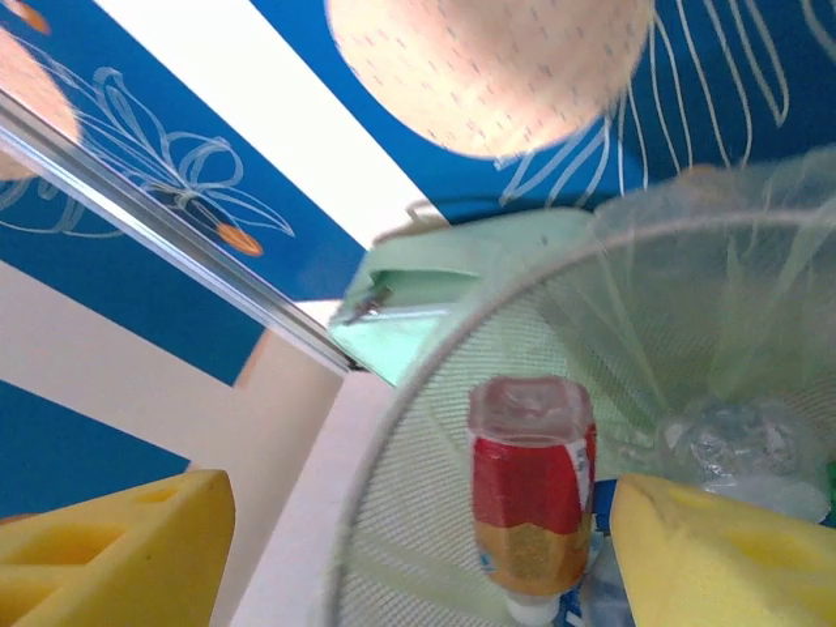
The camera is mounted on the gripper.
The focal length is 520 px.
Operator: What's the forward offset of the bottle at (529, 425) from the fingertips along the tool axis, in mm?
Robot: 107 millimeters.
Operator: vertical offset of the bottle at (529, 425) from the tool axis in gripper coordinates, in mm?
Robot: Down by 69 millimeters.
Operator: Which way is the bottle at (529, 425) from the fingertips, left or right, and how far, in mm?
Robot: Right by 46 millimeters.
